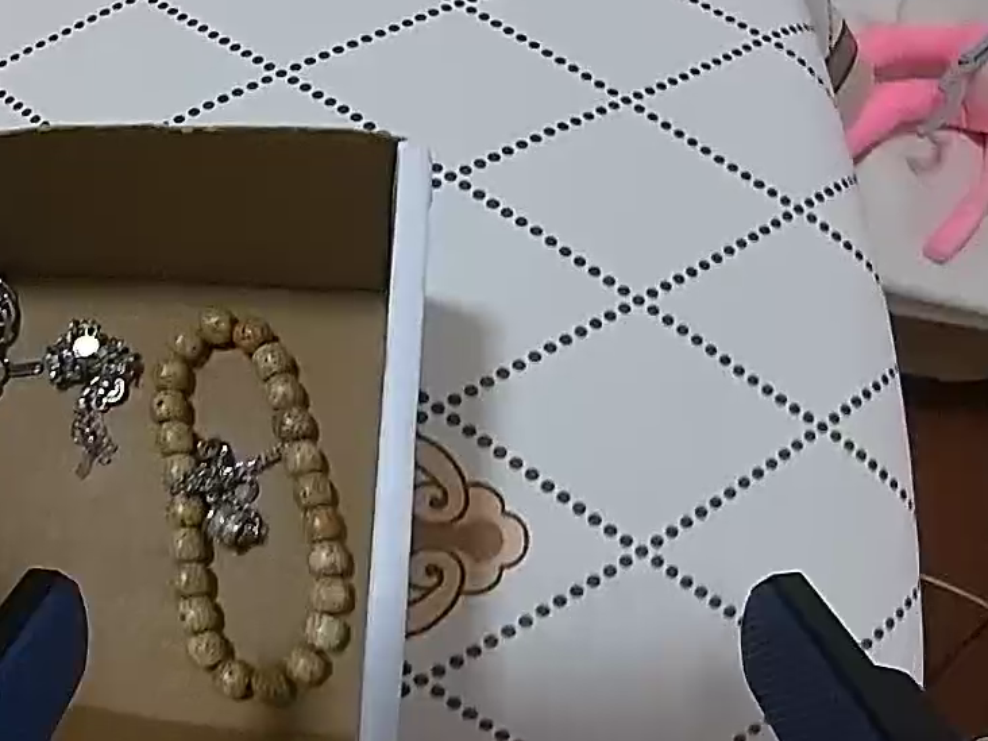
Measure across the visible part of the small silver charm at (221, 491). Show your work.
True size ≈ 2.3 cm
Edges: (212, 540), (230, 446)
Apparent size = √((230 - 212)² + (540 - 446)²) = 96 px
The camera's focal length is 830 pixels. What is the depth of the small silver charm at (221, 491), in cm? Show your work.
Distance from the camera = focal length × true size / apparent size = 830 × 2.3 / 96 = 19.9 cm
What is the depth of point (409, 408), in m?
0.135
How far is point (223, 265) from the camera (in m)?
0.202
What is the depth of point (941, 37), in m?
0.545
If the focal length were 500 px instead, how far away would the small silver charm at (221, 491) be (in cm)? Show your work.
Distance from the camera = focal length × true size / apparent size = 500 × 2.3 / 96 = 12.0 cm
